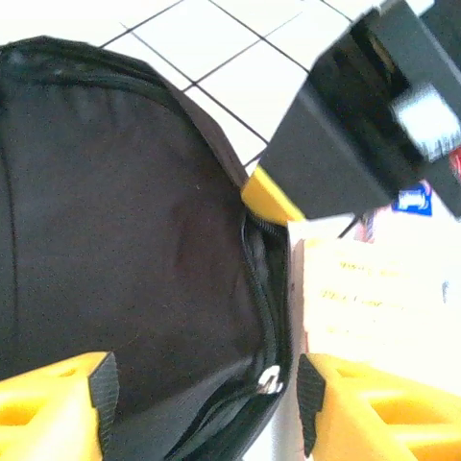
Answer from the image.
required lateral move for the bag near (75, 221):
left
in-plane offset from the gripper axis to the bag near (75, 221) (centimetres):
8.7 to the left / 3.4 down
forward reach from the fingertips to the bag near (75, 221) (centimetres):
16.2
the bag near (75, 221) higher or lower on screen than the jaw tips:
higher
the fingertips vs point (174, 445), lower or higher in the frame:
higher
